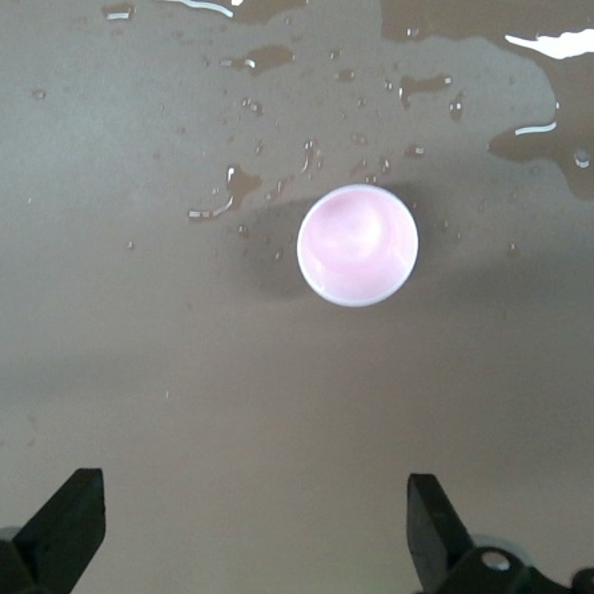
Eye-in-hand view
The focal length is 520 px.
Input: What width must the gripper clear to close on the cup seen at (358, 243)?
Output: 7.8 centimeters or so.
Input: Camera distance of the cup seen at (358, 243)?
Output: Roughly 37.6 centimeters.
